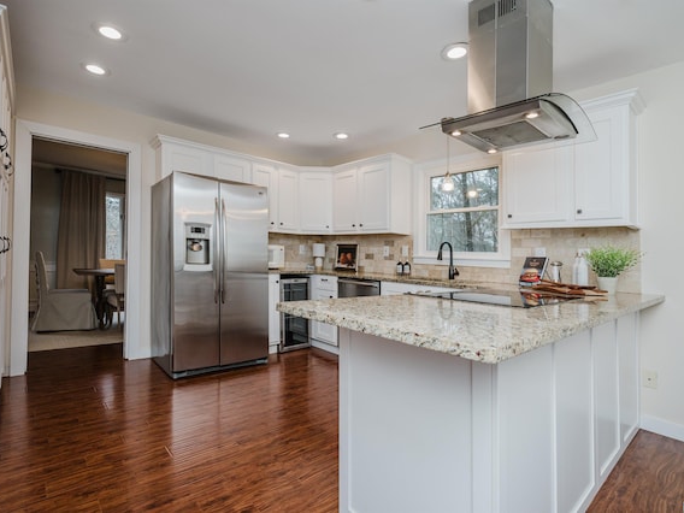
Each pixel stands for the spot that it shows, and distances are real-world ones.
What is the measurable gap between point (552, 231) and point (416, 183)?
1620 millimetres

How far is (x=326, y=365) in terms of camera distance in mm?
3823

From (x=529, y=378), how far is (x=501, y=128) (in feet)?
4.65

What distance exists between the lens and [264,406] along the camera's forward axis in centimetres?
275

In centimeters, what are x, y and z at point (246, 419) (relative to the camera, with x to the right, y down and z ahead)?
(-66, 111, 252)

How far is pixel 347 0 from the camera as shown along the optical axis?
206cm

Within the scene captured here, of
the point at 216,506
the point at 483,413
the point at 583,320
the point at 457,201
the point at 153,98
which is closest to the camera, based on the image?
the point at 483,413

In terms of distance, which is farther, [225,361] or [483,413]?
[225,361]

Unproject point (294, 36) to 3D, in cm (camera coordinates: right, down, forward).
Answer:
(-31, -142, 240)

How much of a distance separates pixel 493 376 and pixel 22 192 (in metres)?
4.01

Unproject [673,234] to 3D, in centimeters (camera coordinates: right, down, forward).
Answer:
(225, -15, 263)

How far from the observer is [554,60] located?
2673mm

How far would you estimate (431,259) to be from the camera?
13.8 ft

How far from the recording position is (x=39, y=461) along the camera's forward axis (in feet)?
6.35

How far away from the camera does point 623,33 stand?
7.66ft

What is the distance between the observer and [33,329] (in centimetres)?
492

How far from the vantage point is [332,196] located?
4921 millimetres

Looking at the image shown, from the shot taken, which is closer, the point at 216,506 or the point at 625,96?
the point at 216,506

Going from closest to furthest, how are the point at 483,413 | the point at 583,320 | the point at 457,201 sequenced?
1. the point at 483,413
2. the point at 583,320
3. the point at 457,201

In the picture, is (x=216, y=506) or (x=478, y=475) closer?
(x=478, y=475)

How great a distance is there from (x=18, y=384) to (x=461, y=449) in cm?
360

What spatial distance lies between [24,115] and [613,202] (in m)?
4.76

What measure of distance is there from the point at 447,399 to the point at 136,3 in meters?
2.55
